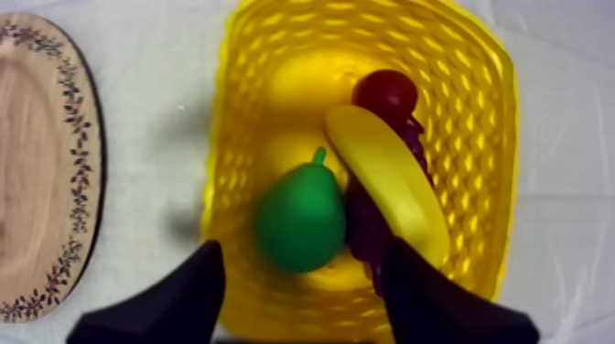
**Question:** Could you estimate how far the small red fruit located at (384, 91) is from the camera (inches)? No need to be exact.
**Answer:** Looks like 9 inches.

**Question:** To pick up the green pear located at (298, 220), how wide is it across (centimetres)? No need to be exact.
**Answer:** Best guess: 6 centimetres.

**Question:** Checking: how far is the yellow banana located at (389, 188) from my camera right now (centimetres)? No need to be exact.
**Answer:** Depth: 20 centimetres.

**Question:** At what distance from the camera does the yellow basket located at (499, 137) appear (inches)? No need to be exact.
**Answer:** Close to 8 inches.

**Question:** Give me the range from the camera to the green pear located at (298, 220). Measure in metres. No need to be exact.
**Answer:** Depth: 0.21 metres.

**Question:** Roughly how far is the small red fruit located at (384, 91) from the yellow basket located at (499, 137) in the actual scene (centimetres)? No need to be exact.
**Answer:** Approximately 8 centimetres.

